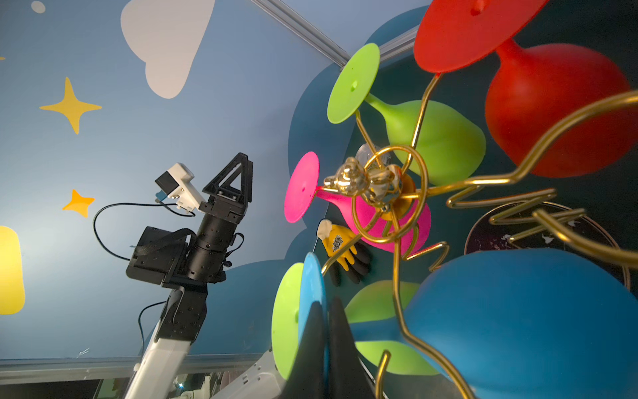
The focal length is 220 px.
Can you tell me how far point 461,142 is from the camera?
23.9 centimetres

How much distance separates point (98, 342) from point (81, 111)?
55.2 cm

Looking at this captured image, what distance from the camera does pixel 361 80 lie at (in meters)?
0.208

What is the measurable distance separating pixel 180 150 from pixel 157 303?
1.347 feet

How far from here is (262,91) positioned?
26.86 inches

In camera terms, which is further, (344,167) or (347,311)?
(347,311)

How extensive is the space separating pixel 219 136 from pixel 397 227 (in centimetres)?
62.7

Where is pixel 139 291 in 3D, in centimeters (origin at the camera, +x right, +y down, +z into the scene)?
(-49.9, 28.1, 61.5)

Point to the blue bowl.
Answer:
(517, 311)

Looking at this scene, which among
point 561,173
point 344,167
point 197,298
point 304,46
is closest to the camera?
point 344,167

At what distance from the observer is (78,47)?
1.633 ft

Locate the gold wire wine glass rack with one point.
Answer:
(376, 186)

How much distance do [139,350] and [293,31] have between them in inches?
38.54

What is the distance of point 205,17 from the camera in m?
0.593

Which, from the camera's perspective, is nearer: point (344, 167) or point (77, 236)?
point (344, 167)

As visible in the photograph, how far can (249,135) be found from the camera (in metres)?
0.684

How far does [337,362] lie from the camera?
0.206 feet

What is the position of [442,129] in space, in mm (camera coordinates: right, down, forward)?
(126, -51, 234)

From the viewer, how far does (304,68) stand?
72.9cm
